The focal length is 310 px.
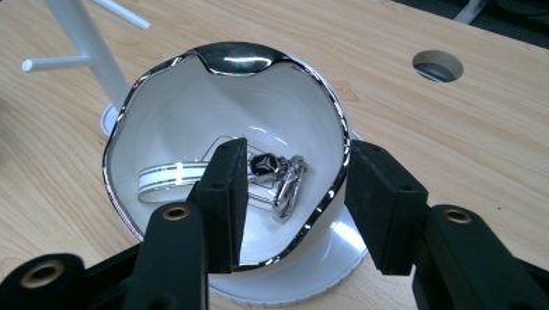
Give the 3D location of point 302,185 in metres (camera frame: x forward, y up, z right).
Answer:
(0.190, -0.019, 0.017)

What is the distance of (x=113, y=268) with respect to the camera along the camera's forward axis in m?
0.066

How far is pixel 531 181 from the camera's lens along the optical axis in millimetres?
236

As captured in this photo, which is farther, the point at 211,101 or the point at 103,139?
the point at 103,139

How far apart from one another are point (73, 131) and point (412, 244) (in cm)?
31.3

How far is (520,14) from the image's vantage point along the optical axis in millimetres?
1368

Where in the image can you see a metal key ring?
(289,177)

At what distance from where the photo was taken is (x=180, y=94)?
19.4 centimetres

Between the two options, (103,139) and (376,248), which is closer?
(376,248)

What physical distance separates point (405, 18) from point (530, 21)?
1.448m

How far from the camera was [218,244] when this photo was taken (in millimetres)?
78

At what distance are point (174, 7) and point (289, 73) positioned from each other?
30.6 cm

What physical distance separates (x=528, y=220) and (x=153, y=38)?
1.321 feet

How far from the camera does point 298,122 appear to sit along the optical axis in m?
0.192

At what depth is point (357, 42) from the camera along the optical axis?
13.26 inches

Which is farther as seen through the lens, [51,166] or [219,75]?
[51,166]

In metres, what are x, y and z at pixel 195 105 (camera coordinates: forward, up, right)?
(0.205, 0.033, -0.053)

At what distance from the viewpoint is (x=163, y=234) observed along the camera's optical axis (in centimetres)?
6.4
